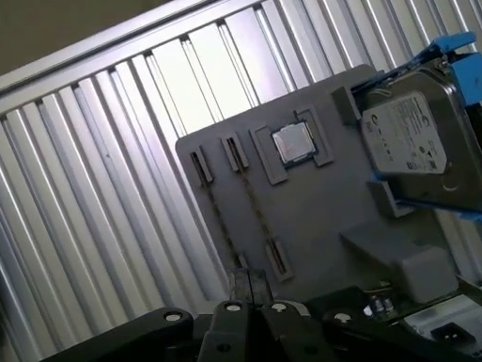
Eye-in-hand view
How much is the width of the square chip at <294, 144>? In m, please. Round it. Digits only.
0.03

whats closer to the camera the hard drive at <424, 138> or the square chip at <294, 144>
hard drive

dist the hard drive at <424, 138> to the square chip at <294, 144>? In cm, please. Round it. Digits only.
12

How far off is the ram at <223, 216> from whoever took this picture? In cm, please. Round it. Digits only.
36

